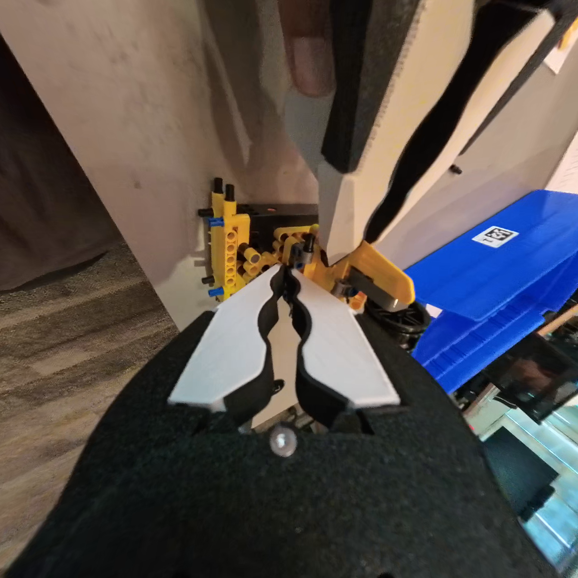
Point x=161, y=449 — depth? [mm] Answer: about 54 millimetres
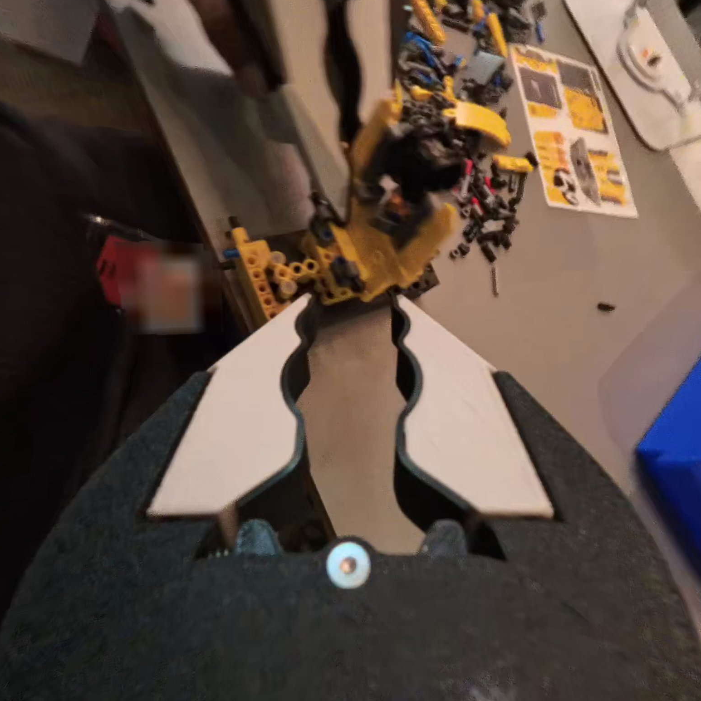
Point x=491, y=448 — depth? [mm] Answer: about 75 millimetres
